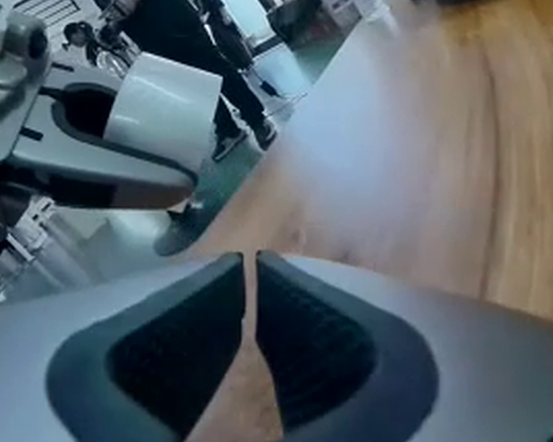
Operator: Which one is closer up, the point at (479, 15) or the point at (331, 246)?
Robot: the point at (331, 246)
Operator: Which one is closer up, the point at (391, 213) or the point at (178, 50)?
Robot: the point at (391, 213)
Operator: Which one is closer up, the point at (444, 29) or the point at (240, 147)?
Robot: the point at (444, 29)
Operator: What's the camera depth reading for the point at (378, 122)?
Robot: 33.3 centimeters
